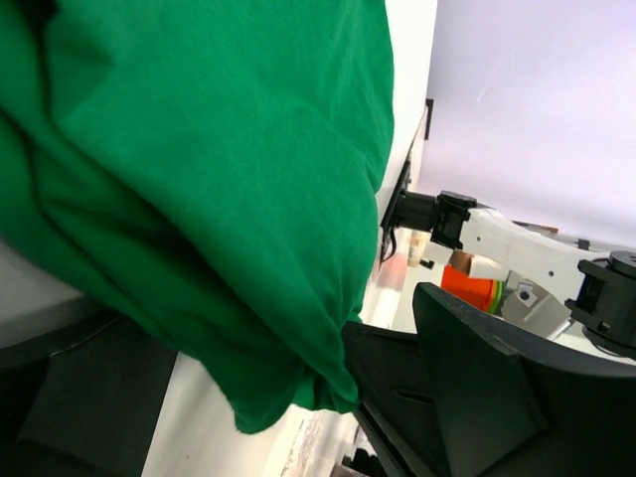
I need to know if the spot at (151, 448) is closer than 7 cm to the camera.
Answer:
nope
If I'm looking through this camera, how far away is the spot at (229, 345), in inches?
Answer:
~4.3 in
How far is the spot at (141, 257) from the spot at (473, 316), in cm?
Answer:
~8.6 cm
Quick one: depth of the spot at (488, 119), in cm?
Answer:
~80.7 cm
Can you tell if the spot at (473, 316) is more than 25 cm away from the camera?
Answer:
nope
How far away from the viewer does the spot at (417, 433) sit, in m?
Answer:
~0.140 m
